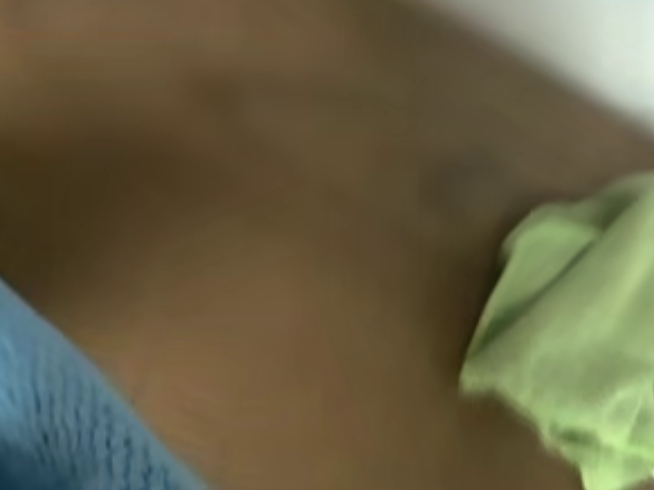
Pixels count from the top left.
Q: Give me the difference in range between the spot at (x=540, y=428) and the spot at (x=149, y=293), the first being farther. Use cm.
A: approx. 6.8 centimetres
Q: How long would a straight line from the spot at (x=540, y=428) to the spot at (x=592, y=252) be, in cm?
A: approx. 9.5 centimetres
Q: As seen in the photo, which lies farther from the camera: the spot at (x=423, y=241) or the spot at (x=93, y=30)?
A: the spot at (x=423, y=241)
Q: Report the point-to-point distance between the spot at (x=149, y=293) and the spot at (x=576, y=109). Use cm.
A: approx. 28.2 centimetres
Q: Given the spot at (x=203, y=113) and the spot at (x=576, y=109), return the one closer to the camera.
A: the spot at (x=203, y=113)
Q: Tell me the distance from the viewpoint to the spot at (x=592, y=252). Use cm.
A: approx. 41.6 centimetres
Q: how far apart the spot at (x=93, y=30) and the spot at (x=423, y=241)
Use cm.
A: approx. 20.5 centimetres
